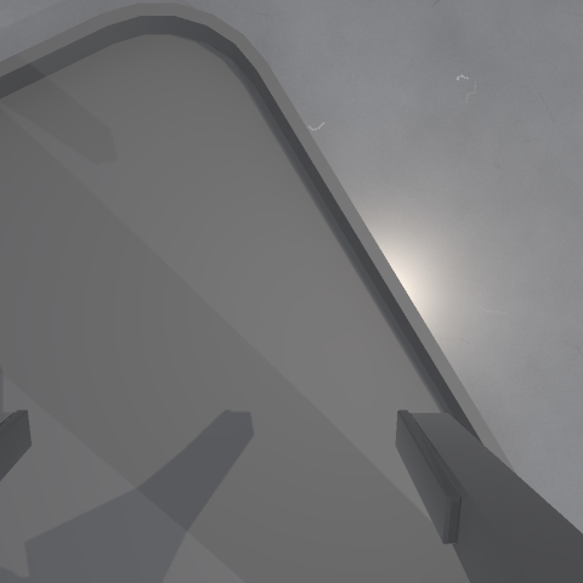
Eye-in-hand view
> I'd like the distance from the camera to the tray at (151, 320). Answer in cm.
16.7 cm
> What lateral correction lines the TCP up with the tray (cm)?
2.8 cm to the left
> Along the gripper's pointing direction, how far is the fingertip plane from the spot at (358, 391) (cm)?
7.3 cm
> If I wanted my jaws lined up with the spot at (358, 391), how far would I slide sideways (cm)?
4.3 cm to the right
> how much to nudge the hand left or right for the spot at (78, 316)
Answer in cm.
5.2 cm to the left
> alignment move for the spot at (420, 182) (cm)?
6.8 cm to the right / 4.5 cm up
